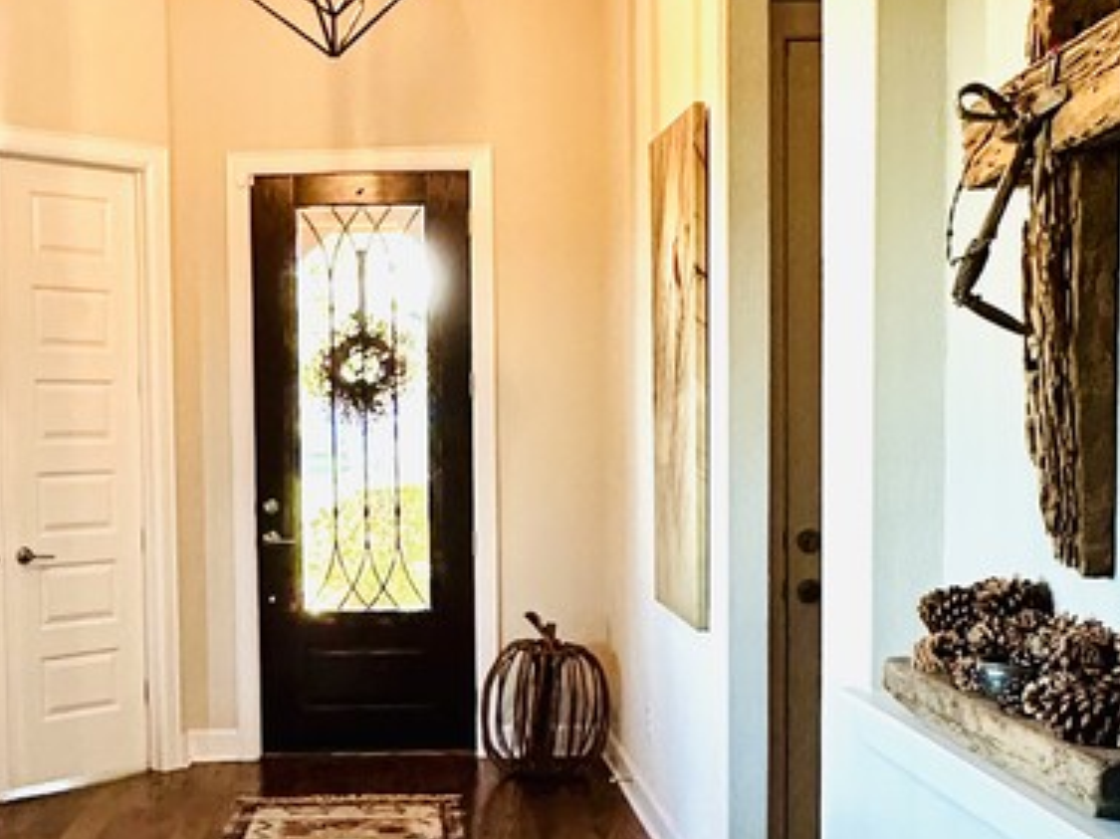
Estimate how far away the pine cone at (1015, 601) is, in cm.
212.9
